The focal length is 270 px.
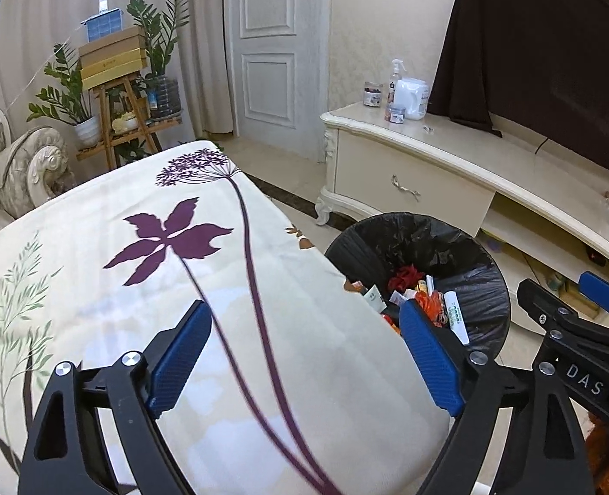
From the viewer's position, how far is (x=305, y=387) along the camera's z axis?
14.3 cm

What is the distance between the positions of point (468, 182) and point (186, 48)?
1.949 m

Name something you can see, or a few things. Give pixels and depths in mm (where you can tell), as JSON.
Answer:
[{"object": "sofa", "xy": [10, 160]}, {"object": "floral cloth", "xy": [132, 256], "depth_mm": 220}]

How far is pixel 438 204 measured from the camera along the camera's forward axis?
0.799 metres

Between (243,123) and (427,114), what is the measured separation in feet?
4.887

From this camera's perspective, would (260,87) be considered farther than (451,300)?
Yes

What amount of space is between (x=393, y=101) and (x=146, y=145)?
1.122 m

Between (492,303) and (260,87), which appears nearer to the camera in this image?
(492,303)

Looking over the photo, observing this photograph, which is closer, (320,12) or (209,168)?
(209,168)

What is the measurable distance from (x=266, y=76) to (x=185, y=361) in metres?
1.901

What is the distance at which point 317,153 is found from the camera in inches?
66.25

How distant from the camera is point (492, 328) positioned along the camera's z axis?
27.8 centimetres

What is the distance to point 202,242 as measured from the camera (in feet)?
0.757

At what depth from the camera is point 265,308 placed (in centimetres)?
18.2

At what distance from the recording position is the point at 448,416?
0.123 metres

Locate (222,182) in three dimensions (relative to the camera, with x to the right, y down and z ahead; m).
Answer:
(-0.099, -0.077, 0.306)

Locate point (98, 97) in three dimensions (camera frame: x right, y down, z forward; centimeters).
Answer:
(-90.7, -63.6, 77.3)

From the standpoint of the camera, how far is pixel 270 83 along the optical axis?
61.68 inches
